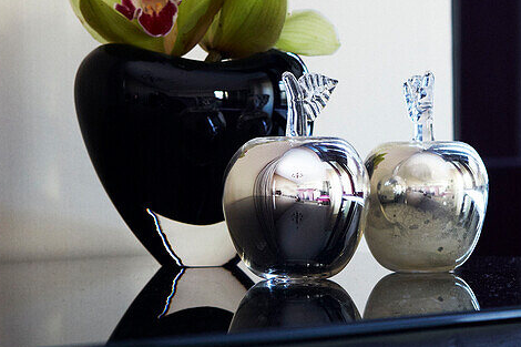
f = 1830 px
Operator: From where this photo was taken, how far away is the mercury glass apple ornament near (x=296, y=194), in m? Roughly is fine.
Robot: 0.98 metres
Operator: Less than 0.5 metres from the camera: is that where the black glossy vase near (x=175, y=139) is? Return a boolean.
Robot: False
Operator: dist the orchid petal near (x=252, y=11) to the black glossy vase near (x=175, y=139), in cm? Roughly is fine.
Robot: 9 centimetres
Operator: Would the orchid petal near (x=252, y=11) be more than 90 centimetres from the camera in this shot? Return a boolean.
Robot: True
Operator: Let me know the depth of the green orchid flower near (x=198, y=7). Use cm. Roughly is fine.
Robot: 113 centimetres
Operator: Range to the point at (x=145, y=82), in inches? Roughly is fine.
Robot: 44 inches
